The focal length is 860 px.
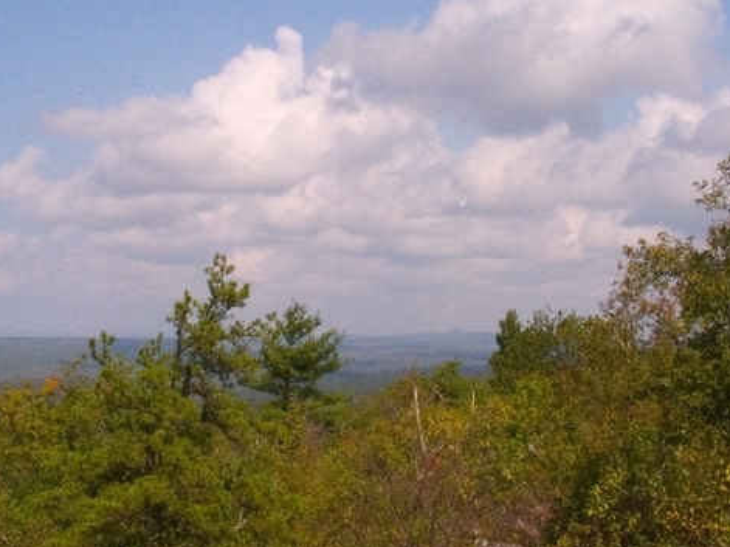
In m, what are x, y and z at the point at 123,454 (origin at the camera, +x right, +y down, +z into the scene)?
(-5.91, 4.43, 21.21)

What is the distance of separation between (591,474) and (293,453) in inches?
602

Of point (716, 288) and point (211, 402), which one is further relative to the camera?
point (211, 402)

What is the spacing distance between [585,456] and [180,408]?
1022 cm

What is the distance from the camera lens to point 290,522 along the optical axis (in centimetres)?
2369

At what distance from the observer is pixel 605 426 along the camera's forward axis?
20297mm

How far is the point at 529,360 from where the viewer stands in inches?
2398

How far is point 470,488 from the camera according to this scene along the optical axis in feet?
52.1

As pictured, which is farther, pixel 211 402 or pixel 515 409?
pixel 515 409

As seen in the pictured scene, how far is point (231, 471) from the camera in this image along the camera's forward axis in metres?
23.2

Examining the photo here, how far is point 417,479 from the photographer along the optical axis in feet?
51.0

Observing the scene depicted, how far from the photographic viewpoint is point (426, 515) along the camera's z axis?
15552 millimetres

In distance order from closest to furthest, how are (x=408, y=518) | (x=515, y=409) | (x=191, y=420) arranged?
(x=408, y=518) < (x=191, y=420) < (x=515, y=409)

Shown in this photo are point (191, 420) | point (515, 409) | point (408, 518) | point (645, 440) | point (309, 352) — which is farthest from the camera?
point (309, 352)

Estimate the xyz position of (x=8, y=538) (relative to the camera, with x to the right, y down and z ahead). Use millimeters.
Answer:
(-9327, 6934, 22761)

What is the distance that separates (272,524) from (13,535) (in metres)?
6.98

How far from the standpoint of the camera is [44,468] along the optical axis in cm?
2282

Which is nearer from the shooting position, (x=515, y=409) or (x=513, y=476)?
(x=513, y=476)

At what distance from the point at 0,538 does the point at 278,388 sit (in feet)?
108

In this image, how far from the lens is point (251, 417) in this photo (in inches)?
989

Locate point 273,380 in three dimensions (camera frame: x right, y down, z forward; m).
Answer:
(-5.84, 6.83, 55.23)

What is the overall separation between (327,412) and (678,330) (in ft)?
122

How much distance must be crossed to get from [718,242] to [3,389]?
118ft
